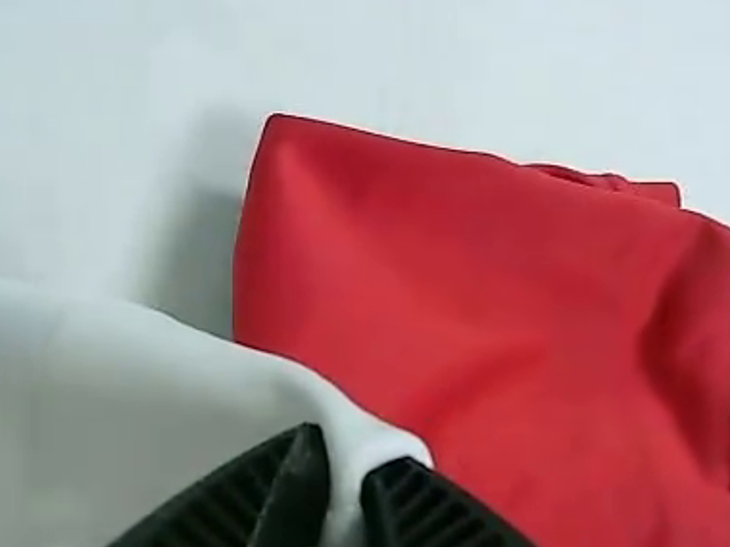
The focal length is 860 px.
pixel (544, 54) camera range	14.2 inches
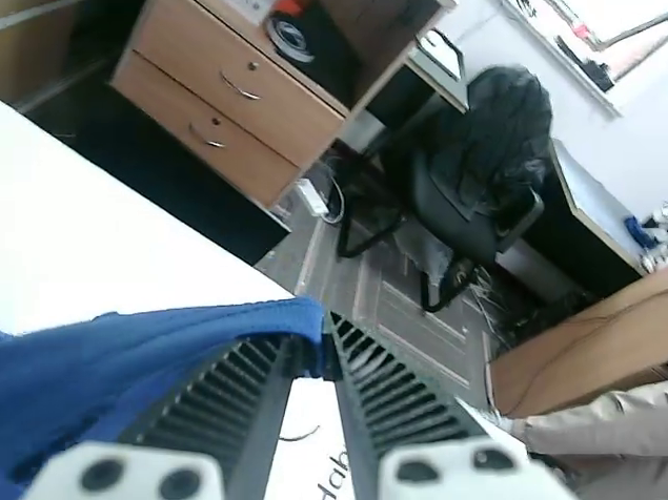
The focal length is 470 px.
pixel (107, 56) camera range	70.7 inches
